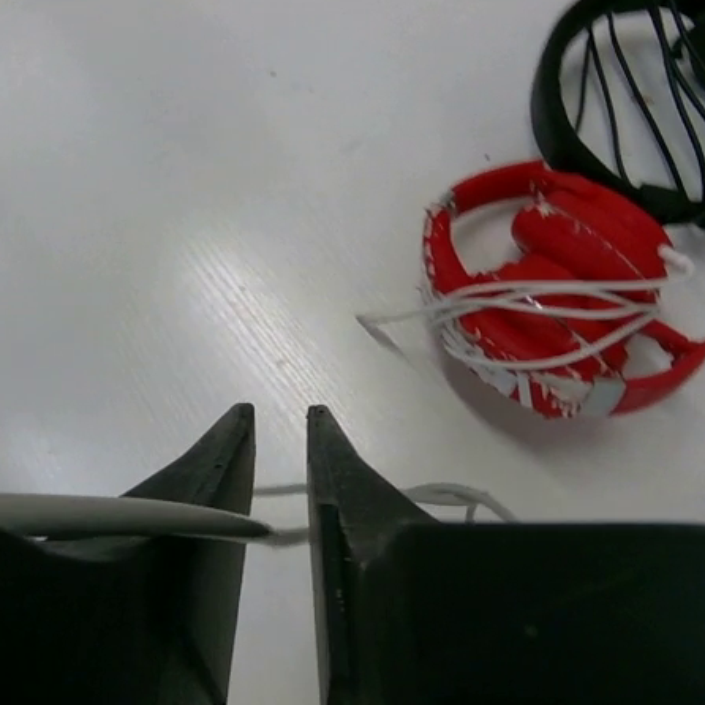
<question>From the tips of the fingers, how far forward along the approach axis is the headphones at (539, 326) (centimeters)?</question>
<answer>roughly 10.9 centimeters</answer>
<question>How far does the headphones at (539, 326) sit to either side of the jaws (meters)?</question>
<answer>0.115 meters right</answer>
